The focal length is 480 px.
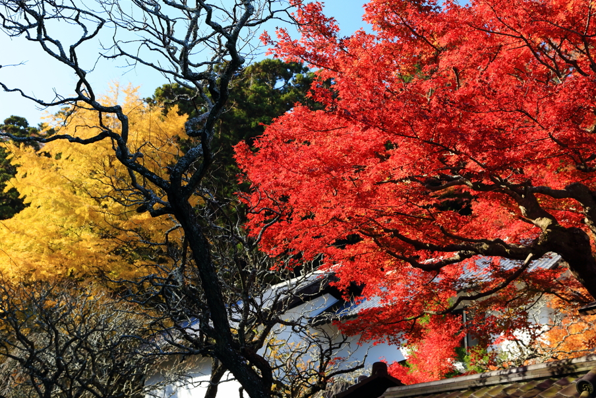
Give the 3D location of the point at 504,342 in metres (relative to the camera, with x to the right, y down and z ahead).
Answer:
(5.95, 4.13, 13.61)

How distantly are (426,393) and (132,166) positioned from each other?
4.33m

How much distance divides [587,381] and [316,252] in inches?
219

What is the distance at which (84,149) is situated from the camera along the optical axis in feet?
61.0

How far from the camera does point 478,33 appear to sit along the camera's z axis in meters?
9.55

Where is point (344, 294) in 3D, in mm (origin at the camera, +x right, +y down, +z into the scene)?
(1648, 3373, 16792)

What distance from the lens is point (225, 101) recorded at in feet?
19.7

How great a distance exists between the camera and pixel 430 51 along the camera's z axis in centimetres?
1026

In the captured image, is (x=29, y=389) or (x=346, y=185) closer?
(x=346, y=185)

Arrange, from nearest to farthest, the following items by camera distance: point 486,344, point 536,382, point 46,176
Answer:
point 536,382 → point 486,344 → point 46,176

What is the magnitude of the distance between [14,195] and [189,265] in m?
15.6

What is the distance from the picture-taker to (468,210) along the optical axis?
21097 mm

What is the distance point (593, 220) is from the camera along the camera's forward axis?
7.16 m

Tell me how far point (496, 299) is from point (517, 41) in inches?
200

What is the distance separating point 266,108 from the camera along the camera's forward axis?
24292 mm

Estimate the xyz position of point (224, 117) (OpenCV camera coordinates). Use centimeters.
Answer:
(-372, -415, 2418)

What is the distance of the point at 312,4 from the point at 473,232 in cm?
575

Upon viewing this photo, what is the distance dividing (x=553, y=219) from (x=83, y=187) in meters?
16.7

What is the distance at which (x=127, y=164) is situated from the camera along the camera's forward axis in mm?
5846

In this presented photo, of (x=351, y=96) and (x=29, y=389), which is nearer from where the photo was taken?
(x=351, y=96)

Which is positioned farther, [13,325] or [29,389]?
[29,389]

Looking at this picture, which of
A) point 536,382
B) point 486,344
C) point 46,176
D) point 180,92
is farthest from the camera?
point 180,92

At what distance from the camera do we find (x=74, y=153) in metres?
18.7
